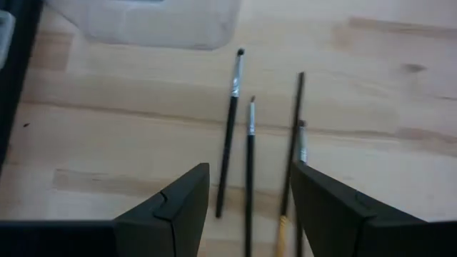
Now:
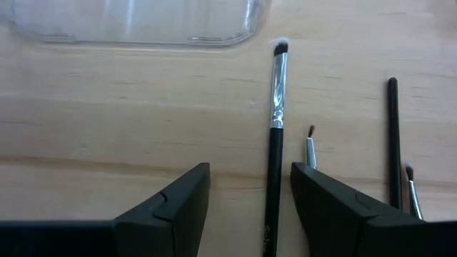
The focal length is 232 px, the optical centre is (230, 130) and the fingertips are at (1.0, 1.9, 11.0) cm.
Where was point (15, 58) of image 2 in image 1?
[85, 51]
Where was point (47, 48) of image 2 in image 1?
[103, 46]
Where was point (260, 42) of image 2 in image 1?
[229, 48]
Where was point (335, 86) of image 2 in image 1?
[269, 74]
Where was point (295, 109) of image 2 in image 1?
[245, 86]
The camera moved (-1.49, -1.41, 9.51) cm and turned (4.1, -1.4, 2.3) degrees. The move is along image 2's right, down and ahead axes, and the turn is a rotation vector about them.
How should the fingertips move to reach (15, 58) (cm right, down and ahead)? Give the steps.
Match in image 1: (85, 51)
Lens distortion: small
Without the rotation = (85, 51) rotated by (-4.1, 1.4, -2.3) degrees = (93, 76)
Parallax in x = 93 - 15 = 78 px
Pixels from centre = 93 - 230 = -137 px
Depth = (focal length × move right - pixels from centre × move ahead) / parallax = (232 × (-1.49) - (-137) × 9.51) / 78 = (-345.68 - (-1302.87)) / 78 = 957.19 / 78 = 12.3 cm
Right of the camera ≈ -11.6 cm
Down from the camera ≈ -3.9 cm
Offset = (right, down, depth) - fingertips = (-11.6, -3.9, 12.3) - (1.0, 1.9, 11.0) = (-12.6, -5.8, 1.3) cm
Between the fingers? no
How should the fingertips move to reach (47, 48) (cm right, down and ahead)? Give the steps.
Match in image 1: (103, 46)
Lens distortion: small
Without the rotation = (103, 46) rotated by (-4.1, 1.4, -2.3) degrees = (110, 70)
Parallax in x = 110 - 47 = 63 px
Pixels from centre = 110 - 230 = -120 px
Depth = (focal length × move right - pixels from centre × move ahead) / parallax = (232 × (-1.49) - (-120) × 9.51) / 63 = (-345.68 - (-1141.2)) / 63 = 795.52 / 63 = 12.6 cm
Right of the camera ≈ -10.1 cm
Down from the camera ≈ -4.5 cm
Offset = (right, down, depth) - fingertips = (-10.1, -4.5, 12.6) - (1.0, 1.9, 11.0) = (-11.1, -6.4, 1.6) cm
Between the fingers? no
